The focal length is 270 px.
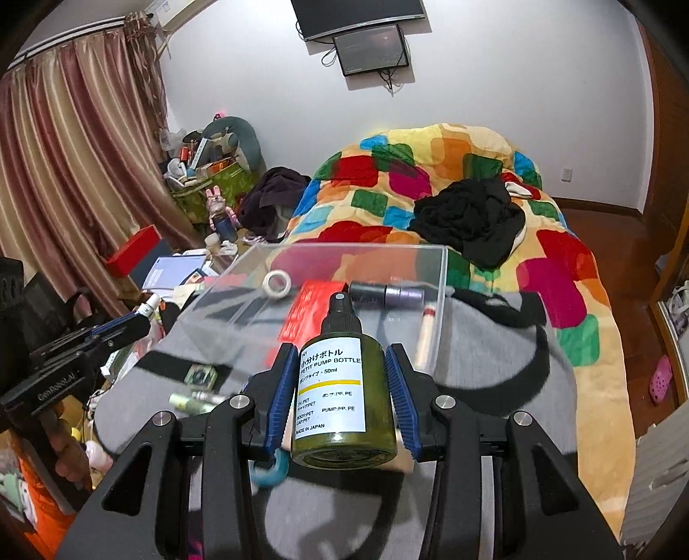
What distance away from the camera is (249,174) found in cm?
171.3

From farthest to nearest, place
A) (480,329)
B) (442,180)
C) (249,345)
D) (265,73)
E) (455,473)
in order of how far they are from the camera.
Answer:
(265,73) → (442,180) → (480,329) → (249,345) → (455,473)

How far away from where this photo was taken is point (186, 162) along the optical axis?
1640mm

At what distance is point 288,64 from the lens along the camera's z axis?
125.6 cm

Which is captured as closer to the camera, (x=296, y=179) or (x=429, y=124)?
(x=296, y=179)

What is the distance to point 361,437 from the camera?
0.079 m

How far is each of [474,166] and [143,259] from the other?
4.398 feet

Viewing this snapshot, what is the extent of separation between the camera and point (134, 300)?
35.73 inches

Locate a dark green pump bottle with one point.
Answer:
(340, 388)

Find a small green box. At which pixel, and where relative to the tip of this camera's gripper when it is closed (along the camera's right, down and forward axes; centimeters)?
[200,375], offset (-15.8, 6.6, 13.4)

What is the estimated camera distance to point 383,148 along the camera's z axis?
2.624ft

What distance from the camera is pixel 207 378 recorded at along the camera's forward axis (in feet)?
0.857

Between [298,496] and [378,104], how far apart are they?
1.779 metres

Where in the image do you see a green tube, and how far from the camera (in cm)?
[190,401], 23.4 cm

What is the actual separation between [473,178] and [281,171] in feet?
2.613

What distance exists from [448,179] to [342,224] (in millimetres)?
405

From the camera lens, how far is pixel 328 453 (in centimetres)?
8.2

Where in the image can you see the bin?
(439, 276)

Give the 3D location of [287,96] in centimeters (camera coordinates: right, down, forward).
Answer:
(-34.0, -126.4, 142.3)

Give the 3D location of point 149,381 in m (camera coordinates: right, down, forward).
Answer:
(-0.257, 0.129, 0.277)

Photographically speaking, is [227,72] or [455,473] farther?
[227,72]

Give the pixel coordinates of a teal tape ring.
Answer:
(269,472)
